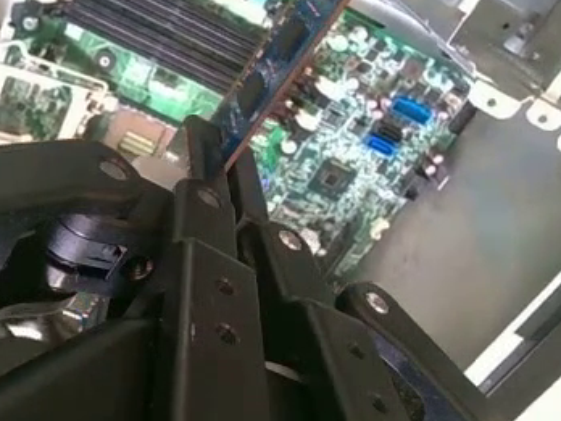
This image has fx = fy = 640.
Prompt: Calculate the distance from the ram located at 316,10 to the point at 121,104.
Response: About 23cm.

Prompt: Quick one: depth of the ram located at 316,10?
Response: About 14cm.

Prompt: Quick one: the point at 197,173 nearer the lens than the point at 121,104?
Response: Yes.

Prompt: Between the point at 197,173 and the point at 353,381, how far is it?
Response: About 7cm.

